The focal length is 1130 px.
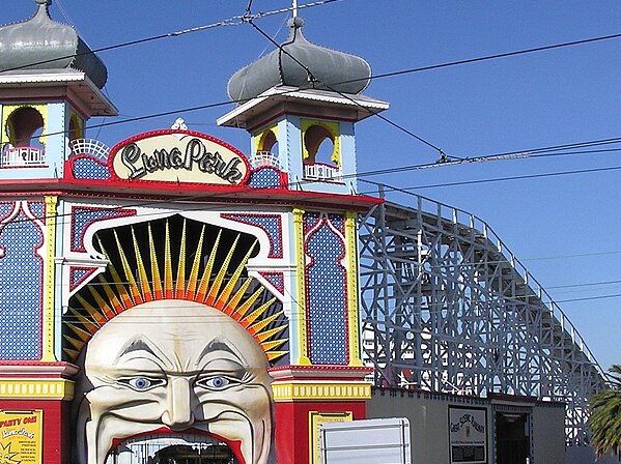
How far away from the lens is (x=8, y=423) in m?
40.2

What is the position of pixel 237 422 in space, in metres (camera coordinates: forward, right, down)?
(42.77, -2.75, 7.22)

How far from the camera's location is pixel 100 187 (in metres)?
42.3

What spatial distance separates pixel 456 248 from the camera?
57930 mm

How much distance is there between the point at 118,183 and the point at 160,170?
1.85 m

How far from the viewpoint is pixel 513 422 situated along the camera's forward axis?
60.9 meters

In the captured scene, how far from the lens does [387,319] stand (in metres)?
52.1

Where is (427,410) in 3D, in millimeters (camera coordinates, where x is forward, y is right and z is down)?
(51381, 5300, 8098)

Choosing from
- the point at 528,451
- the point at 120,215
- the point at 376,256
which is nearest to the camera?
the point at 120,215

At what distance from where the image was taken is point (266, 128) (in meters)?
47.6

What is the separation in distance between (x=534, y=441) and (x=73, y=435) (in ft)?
99.2

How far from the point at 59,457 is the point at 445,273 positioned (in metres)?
23.6

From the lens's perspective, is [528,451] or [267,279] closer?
[267,279]

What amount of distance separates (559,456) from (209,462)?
26599mm

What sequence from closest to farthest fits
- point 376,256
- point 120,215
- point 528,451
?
point 120,215 → point 376,256 → point 528,451

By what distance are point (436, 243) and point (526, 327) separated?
1143 centimetres

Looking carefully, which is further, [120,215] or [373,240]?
[373,240]

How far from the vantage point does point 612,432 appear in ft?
208

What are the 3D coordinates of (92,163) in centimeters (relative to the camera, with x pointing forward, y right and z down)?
(4278, -824, -261)

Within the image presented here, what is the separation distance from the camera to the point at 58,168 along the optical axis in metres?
42.4

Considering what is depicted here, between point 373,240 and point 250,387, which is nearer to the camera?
point 250,387

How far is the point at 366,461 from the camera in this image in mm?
23958

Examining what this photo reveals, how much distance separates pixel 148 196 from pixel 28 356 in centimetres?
755
